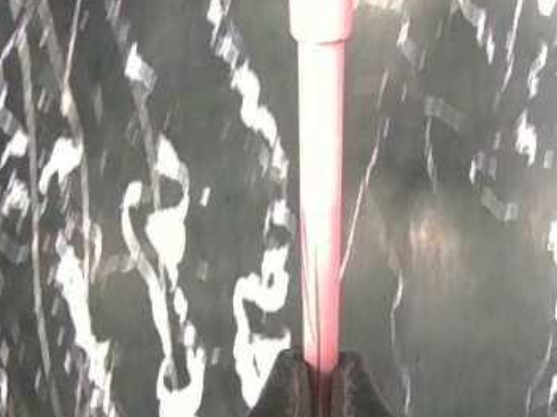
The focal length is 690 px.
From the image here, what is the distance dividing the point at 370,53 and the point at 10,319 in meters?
0.18

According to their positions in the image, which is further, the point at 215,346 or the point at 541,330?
the point at 215,346

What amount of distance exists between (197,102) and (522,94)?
0.359 feet

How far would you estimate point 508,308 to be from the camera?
0.778ft

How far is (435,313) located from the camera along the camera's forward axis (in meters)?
0.24

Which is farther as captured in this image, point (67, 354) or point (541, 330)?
point (67, 354)

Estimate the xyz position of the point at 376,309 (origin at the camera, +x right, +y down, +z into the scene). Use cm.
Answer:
(3.7, 3.8, 25.0)

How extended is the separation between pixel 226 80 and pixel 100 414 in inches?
6.14

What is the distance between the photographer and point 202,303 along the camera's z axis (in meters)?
0.27

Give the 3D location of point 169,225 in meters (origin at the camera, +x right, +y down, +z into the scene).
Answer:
(-0.041, 0.007, 0.263)

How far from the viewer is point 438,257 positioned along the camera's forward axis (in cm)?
23.9

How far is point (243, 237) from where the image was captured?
25.6cm

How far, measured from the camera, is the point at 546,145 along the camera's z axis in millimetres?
219

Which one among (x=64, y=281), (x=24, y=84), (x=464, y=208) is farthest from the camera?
(x=64, y=281)

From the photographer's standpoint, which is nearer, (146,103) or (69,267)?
(146,103)

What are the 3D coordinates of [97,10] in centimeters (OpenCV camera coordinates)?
(-6.1, -6.7, 24.6)

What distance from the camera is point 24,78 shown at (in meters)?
0.26

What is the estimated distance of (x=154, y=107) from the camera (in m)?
0.25

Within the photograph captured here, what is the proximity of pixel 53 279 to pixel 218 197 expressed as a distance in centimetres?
8.2

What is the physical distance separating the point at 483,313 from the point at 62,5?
0.597 ft

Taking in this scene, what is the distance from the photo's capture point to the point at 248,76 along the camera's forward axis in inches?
9.41

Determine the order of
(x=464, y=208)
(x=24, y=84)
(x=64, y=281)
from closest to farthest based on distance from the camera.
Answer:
(x=464, y=208)
(x=24, y=84)
(x=64, y=281)

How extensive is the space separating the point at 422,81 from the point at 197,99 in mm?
78
